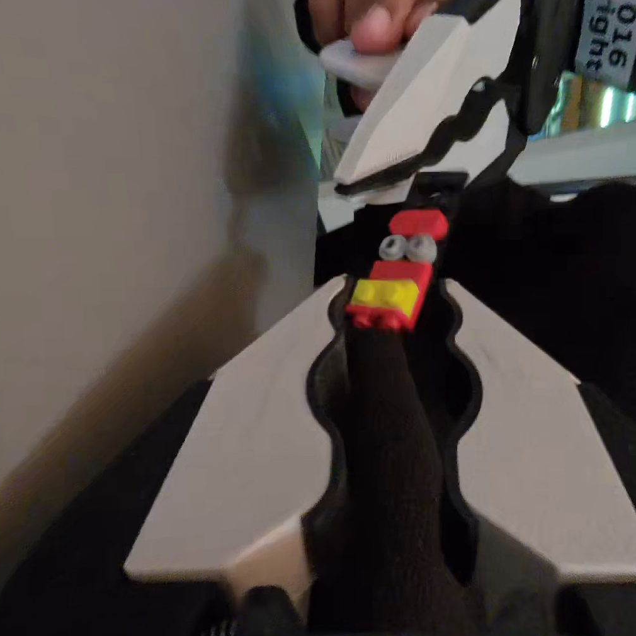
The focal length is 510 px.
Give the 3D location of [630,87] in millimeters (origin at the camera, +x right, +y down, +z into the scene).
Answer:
(141, -103, 208)

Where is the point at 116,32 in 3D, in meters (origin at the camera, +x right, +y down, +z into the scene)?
(-0.051, -0.076, 0.149)

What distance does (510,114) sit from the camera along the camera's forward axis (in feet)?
0.675

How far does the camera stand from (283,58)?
0.333m

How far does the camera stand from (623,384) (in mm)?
243

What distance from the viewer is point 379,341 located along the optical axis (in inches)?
10.83

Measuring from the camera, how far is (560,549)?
0.061 meters

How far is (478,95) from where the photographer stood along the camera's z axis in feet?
0.621

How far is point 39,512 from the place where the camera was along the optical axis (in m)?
0.096

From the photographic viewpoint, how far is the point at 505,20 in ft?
0.556

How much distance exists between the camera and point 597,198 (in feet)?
1.240
